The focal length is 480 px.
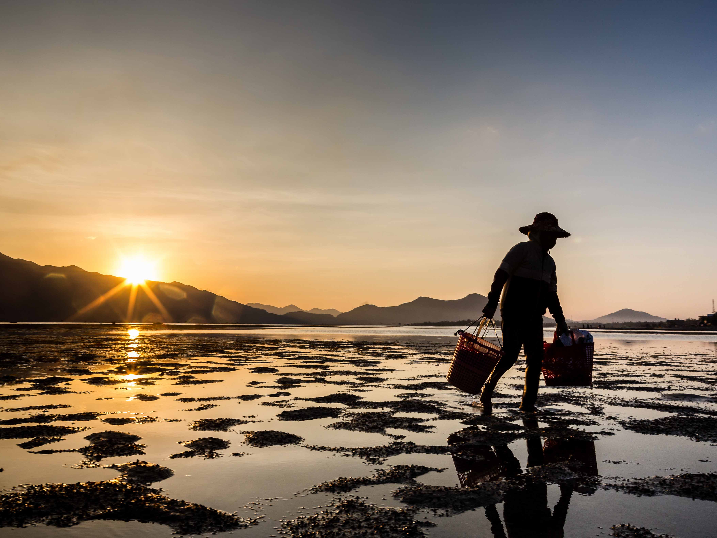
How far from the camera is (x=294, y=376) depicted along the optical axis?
10.6 metres

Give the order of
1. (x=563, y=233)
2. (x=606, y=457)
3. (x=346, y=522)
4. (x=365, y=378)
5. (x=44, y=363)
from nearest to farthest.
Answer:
(x=346, y=522) < (x=606, y=457) < (x=563, y=233) < (x=365, y=378) < (x=44, y=363)

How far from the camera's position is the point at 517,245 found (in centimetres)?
638

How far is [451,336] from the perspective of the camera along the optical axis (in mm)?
42561

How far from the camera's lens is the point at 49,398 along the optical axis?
752cm

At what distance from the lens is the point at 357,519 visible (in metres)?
2.76

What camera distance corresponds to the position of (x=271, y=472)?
3761mm

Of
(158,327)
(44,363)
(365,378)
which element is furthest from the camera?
(158,327)

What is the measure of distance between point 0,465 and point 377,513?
10.5 ft

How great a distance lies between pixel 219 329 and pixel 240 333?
13.8 metres

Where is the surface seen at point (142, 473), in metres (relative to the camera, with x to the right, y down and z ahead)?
(-1.66, 1.58, 3.73)

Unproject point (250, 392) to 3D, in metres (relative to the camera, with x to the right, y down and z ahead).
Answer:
(-1.84, 2.12, 8.25)

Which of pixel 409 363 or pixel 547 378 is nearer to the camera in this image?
pixel 547 378

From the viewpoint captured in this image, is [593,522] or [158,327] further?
[158,327]

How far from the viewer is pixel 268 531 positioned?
2.61 m

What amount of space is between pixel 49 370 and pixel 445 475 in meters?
11.4

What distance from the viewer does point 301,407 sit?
6769 mm

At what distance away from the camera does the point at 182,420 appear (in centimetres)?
583

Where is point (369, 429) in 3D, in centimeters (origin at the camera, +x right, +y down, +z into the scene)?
(12, 178, 530)

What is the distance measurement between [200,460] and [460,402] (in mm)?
4277

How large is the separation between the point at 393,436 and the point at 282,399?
9.49 feet

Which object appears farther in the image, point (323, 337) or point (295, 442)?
point (323, 337)

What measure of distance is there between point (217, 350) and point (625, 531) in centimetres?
1879
